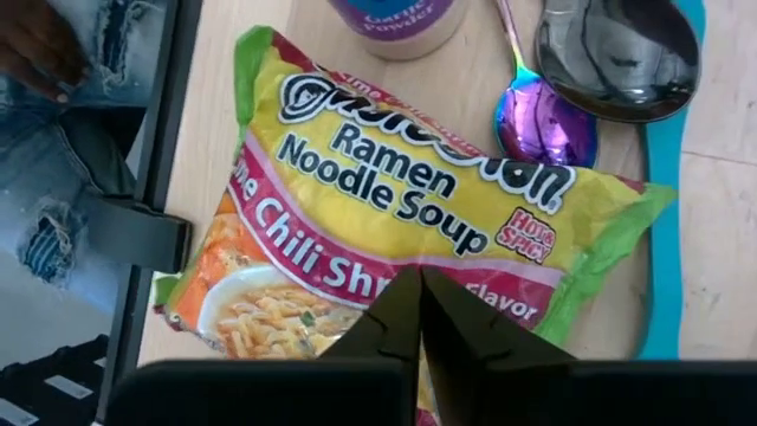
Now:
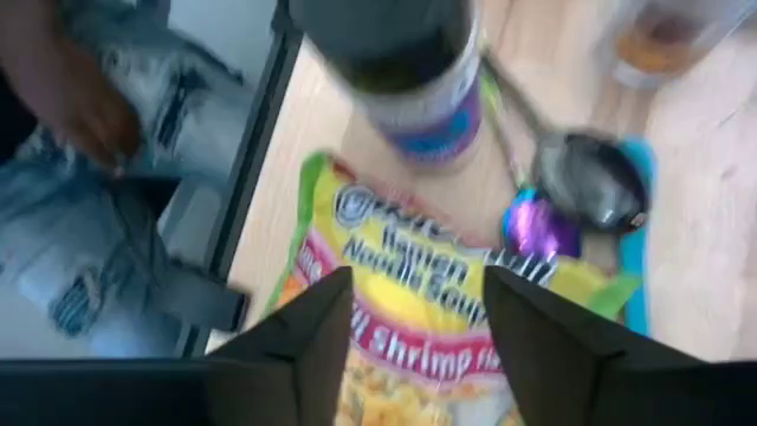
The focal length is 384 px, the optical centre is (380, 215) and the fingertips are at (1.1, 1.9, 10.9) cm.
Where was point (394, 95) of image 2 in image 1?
out of view
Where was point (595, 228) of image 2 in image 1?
[617, 117]
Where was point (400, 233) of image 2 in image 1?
[364, 135]
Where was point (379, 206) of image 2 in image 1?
[337, 101]
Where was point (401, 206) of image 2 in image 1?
[368, 103]
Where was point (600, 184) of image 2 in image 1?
[629, 48]
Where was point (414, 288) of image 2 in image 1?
[381, 204]
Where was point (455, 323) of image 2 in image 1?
[438, 248]
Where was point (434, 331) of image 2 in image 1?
[409, 259]
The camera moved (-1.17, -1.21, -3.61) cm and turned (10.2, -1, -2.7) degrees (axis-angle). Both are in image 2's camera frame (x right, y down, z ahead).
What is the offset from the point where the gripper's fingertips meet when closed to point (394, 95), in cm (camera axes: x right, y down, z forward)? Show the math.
Match in image 1: out of view, so can't triangulate
Estimated depth ~ 10.2 cm
Right of the camera = (x - centre x) * depth / focal length = (394 - 380) * 10.2 / 384 = 0.4 cm
Down from the camera = (y - centre y) * depth / focal length = (95 - 215) * 10.2 / 384 = -3.2 cm
From the fingertips = (right, down, depth) - fingertips = (0.4, -3.2, 10.2) - (1.1, 1.9, 10.9) = (-0.7, -5.1, -0.7) cm
Between the fingers? no
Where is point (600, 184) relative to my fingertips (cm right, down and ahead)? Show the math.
Match in image 1: (629, 48)
Lens distortion: small
With the camera's turn undone = (629, 48) rotated by (-10.2, 1, 2.7) degrees = (630, 134)
Disparity in y = 134 - 184 = -50 px
Pixels from centre = 134 - 215 = -81 px
Depth = (focal length * move down - pixels from centre * move ahead) / disparity = (384 * (-1.21) - (-81) * (-3.61)) / (-50) = (-464.64 - 292.41) / (-50) = -757.05 / (-50) = 15.1 cm
Right of the camera = (x - centre x) * depth / focal length = (600 - 380) * 15.1 / 384 = 8.7 cm
Down from the camera = (y - centre y) * depth / focal length = (184 - 215) * 15.1 / 384 = -1.2 cm
From the fingertips = (right, down, depth) - fingertips = (8.7, -1.2, 15.1) - (1.1, 1.9, 10.9) = (7.6, -3.1, 4.2) cm
Between the fingers? no
